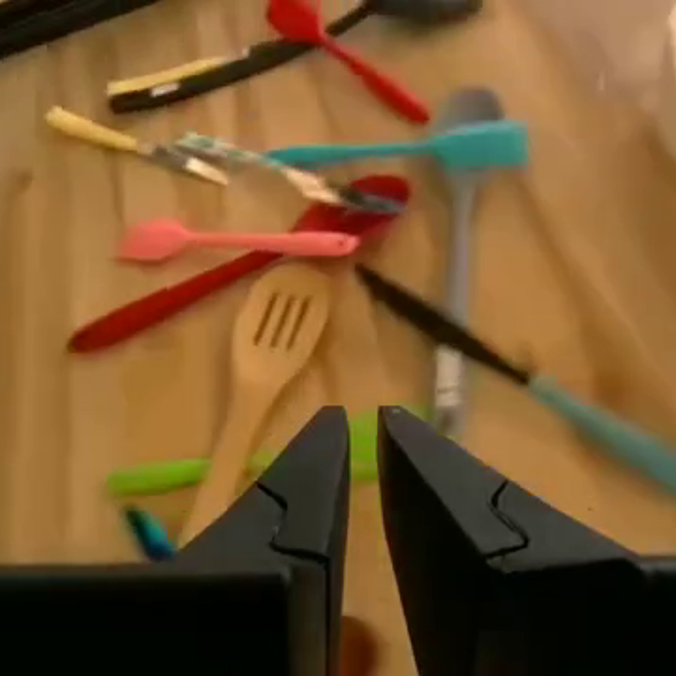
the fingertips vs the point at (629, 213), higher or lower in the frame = lower
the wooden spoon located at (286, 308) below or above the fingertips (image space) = above
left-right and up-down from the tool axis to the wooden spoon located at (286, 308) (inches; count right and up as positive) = -1, -3
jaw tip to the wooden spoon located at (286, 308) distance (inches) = 13
